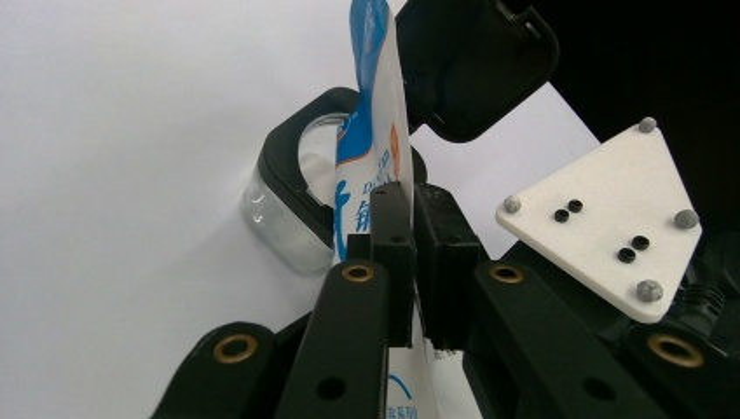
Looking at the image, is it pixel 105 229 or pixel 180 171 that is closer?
pixel 105 229

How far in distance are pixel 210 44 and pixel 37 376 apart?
0.223 m

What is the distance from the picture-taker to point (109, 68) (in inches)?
9.28

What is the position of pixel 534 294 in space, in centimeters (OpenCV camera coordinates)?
(2.9, 1.5, 6.8)

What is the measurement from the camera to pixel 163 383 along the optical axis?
0.634ft

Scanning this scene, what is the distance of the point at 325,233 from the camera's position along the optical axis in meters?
0.176

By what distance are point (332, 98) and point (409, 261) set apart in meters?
0.139

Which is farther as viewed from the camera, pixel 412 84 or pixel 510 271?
pixel 412 84

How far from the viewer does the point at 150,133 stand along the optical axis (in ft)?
0.764

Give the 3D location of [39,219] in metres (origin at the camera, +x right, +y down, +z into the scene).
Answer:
(-0.171, 0.005, 0.194)

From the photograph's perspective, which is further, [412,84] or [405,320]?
[412,84]

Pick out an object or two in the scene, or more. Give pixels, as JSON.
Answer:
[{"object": "pouch", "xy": [374, 131]}]

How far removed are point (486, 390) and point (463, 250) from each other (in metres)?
0.027

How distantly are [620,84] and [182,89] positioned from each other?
759 mm

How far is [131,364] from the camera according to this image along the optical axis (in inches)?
7.49

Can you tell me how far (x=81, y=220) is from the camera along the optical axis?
20.2 cm

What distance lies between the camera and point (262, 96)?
0.906 ft

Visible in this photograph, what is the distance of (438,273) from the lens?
0.082 metres
